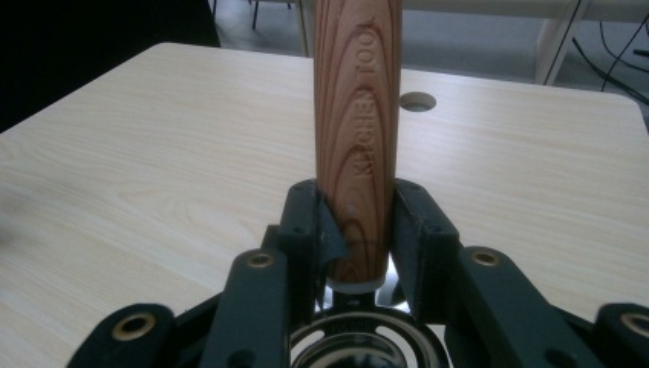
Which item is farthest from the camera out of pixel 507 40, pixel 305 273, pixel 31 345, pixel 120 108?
pixel 507 40

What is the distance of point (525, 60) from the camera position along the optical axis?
1768 mm

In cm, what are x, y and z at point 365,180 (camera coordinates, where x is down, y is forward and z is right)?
(-0.1, 9.2, 1.2)

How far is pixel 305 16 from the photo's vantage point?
1.55m

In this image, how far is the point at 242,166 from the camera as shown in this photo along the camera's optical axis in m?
0.38

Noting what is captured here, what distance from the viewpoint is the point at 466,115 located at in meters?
0.40

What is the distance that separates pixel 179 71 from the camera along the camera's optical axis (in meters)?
0.55

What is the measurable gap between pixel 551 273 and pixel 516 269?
24.2 cm

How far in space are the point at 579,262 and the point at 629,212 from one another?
0.267ft

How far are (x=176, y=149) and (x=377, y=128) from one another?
375 millimetres

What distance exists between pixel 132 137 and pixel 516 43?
7.008 feet

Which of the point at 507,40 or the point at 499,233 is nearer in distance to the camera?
the point at 499,233

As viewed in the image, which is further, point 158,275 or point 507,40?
point 507,40

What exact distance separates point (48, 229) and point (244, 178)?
0.21 metres

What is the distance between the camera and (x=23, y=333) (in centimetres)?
27.0

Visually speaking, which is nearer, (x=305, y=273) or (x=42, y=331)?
(x=305, y=273)

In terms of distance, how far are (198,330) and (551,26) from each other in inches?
77.99

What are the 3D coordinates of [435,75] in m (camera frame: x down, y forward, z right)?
(-0.154, 0.470, 0.159)

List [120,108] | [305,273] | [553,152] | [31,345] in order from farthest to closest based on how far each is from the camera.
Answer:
[120,108] → [553,152] → [31,345] → [305,273]

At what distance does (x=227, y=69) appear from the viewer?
53.7cm

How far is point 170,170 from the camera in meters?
0.38

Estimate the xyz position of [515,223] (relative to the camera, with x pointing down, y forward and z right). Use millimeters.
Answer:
(34, 293, 170)

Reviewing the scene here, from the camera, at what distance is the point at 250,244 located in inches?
11.99
